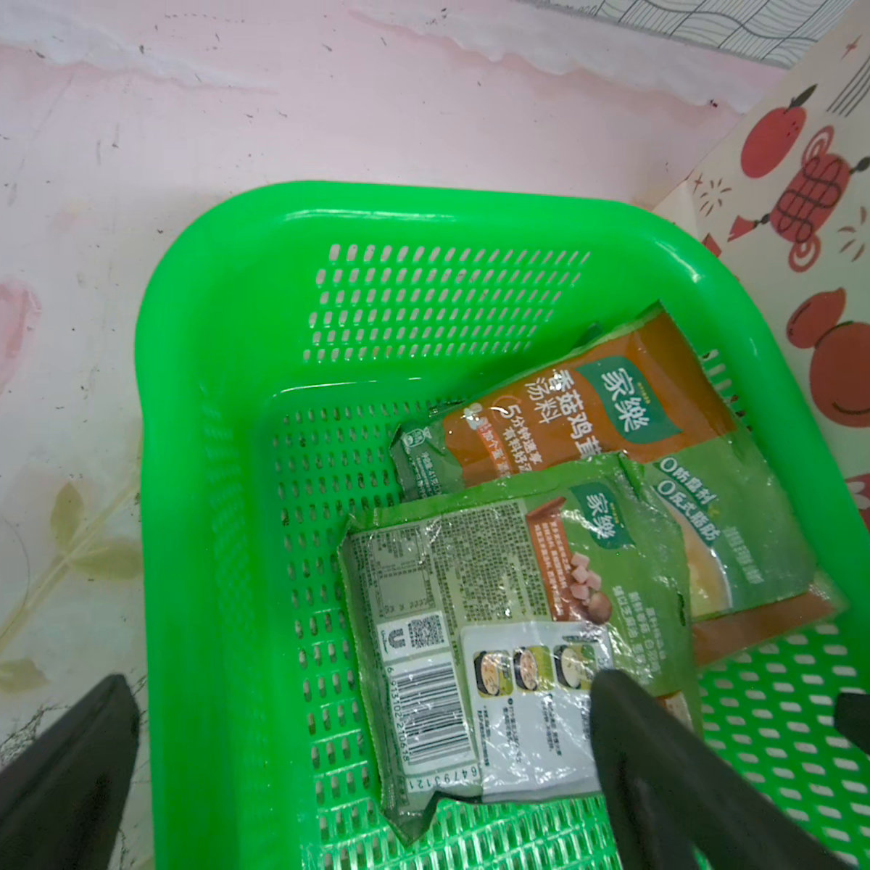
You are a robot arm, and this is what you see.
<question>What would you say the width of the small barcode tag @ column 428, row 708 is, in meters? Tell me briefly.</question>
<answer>0.030 meters</answer>
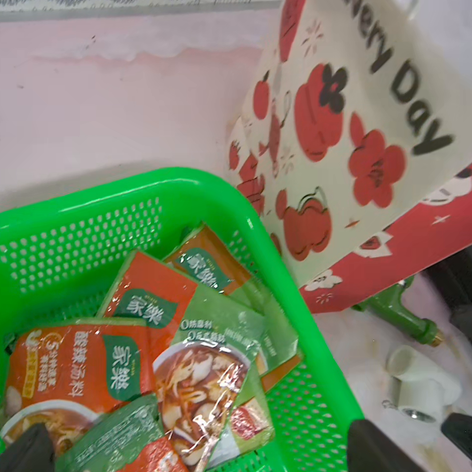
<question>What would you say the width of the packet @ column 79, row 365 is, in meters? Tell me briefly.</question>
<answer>0.107 meters</answer>
